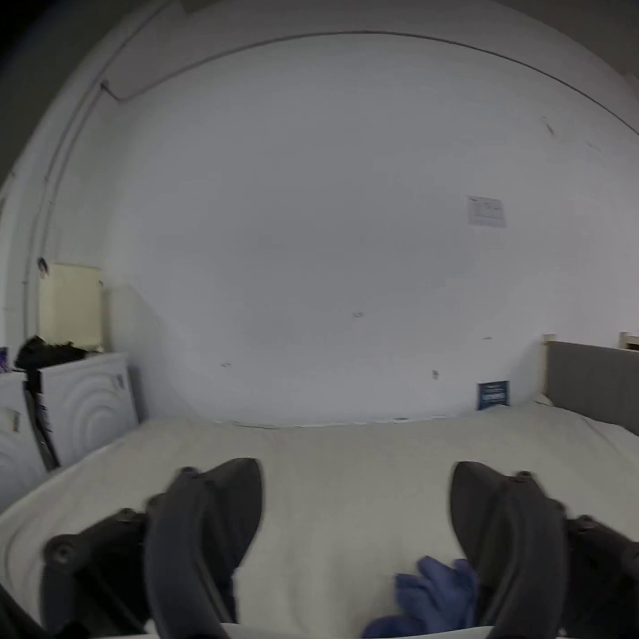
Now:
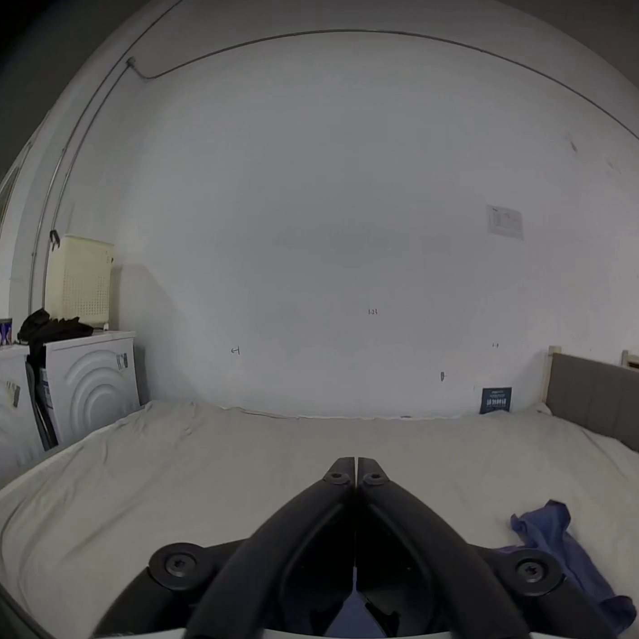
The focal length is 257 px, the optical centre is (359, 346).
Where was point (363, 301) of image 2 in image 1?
[348, 305]
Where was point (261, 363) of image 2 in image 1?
[251, 375]
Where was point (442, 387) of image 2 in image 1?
[436, 386]
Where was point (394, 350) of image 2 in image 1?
[384, 352]
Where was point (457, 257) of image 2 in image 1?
[440, 252]
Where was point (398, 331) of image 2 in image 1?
[386, 332]
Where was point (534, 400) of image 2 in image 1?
[533, 392]
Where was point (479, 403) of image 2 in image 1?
[475, 399]
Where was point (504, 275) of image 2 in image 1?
[490, 266]
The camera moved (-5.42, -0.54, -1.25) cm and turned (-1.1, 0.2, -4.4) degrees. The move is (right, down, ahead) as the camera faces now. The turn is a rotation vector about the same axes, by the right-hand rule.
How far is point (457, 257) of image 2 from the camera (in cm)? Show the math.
Same point in image 1: (440, 252)
Lens distortion: too large to triangulate
Depth ≈ 110.4 cm
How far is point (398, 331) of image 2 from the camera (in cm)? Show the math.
Same point in image 1: (386, 332)
Lens distortion: small
Corrected for the turn = (386, 332) rotated by (1.1, -0.2, 4.4) degrees = (386, 329)
Disparity in x = 386 - 398 = -12 px
Pixels from centre = 386 - 359 = 27 px
Depth = (focal length × move right - pixels from centre × move ahead) / disparity = (257 × (-5.42) - 27 × (-1.25)) / (-12) = (-1392.94 - (-33.75)) / (-12) = -1359.19 / (-12) = 113.3 cm
